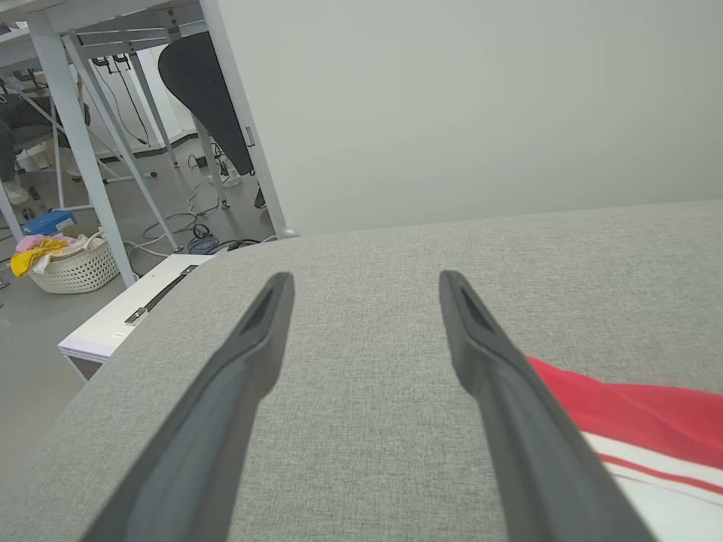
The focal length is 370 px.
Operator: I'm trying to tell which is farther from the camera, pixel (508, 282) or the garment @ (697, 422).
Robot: Pixel (508, 282) is farther.
